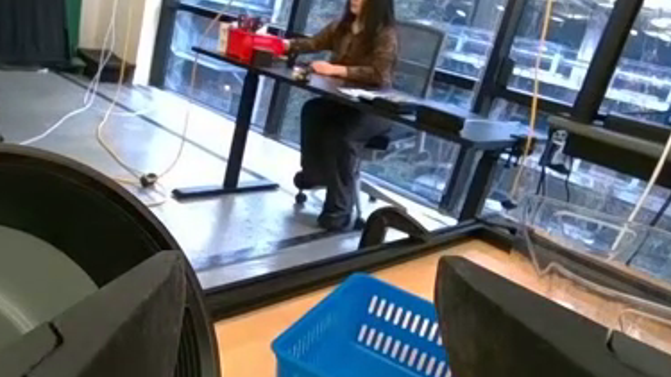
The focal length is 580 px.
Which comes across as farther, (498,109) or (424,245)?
(498,109)

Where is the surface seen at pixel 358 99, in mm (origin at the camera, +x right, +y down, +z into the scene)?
(81, -344, 2254)

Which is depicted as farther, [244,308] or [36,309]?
[244,308]

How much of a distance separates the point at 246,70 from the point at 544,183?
182.1 cm

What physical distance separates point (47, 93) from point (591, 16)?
370.8 centimetres

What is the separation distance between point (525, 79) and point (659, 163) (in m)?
2.622

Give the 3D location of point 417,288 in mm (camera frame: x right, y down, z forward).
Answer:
(82, 103, 619)

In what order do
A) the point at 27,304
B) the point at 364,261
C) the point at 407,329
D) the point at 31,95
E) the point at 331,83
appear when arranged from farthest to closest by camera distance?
the point at 31,95, the point at 331,83, the point at 364,261, the point at 407,329, the point at 27,304

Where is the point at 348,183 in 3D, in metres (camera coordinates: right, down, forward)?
(0.054, -0.029, 3.043)

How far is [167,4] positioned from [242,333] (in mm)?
4995

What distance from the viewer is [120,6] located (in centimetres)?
471.1

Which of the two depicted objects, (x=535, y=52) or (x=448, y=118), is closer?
(x=448, y=118)

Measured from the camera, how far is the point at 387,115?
7.174 ft

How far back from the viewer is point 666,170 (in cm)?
110.7

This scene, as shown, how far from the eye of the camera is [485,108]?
145.16 inches

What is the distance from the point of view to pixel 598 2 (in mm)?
3388

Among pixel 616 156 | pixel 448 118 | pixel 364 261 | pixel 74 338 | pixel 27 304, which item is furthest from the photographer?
pixel 448 118

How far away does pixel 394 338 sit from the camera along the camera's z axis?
0.465 m

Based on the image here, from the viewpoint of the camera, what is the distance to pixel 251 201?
321.9 cm

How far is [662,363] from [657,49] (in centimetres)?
367.1

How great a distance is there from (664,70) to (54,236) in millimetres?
3625

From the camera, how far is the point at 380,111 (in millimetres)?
2205

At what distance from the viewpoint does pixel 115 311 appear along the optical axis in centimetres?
7.5
